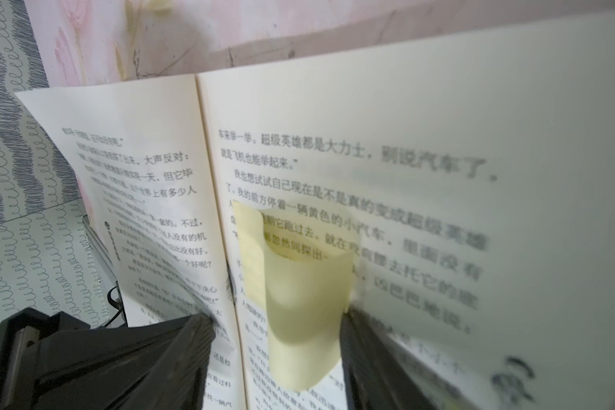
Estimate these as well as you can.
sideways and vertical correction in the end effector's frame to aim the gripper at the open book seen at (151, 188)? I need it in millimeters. It's 58 millimeters left and 27 millimeters up.
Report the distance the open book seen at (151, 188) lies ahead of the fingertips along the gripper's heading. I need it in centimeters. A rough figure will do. Approximately 5 centimeters.
